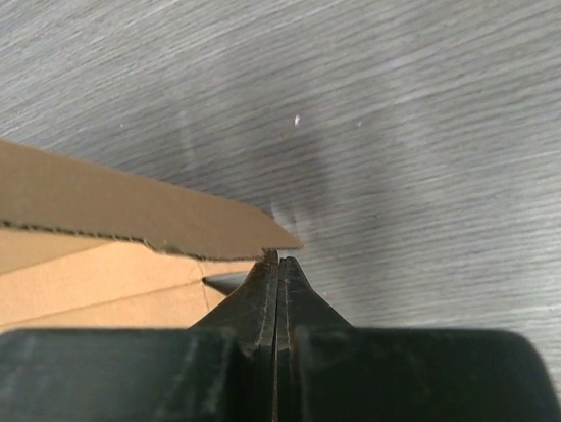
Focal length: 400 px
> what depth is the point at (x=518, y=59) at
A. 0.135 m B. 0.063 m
A
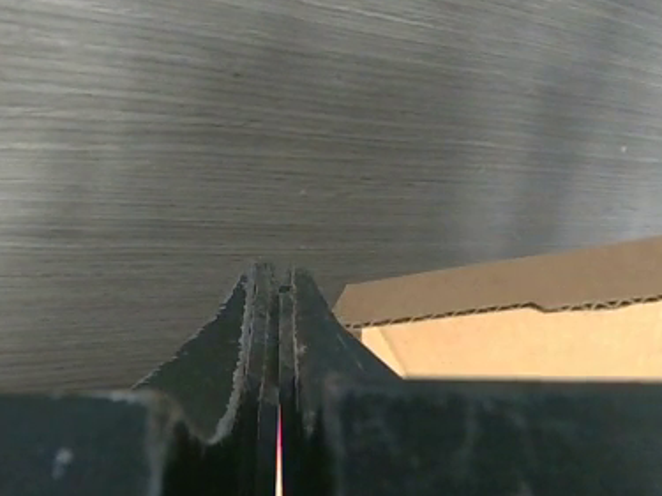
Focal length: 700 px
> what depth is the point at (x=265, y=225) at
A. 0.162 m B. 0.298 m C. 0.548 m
B
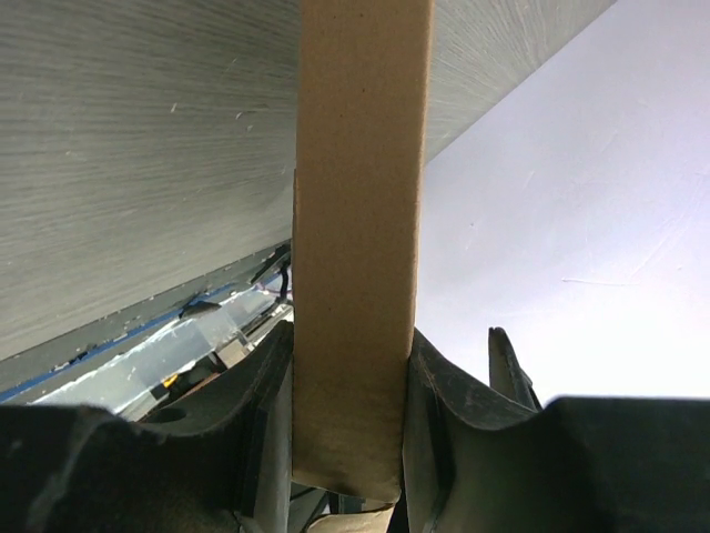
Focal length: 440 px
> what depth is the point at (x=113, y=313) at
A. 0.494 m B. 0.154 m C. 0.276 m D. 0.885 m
C
